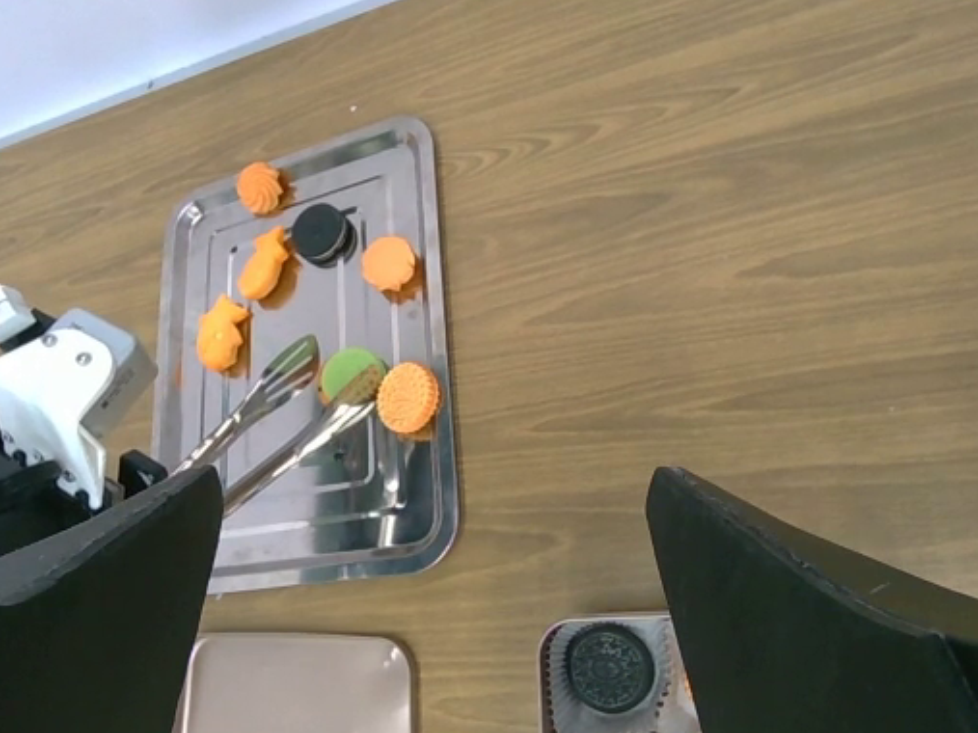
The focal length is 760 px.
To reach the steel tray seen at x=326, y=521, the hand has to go left.
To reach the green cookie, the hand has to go left.
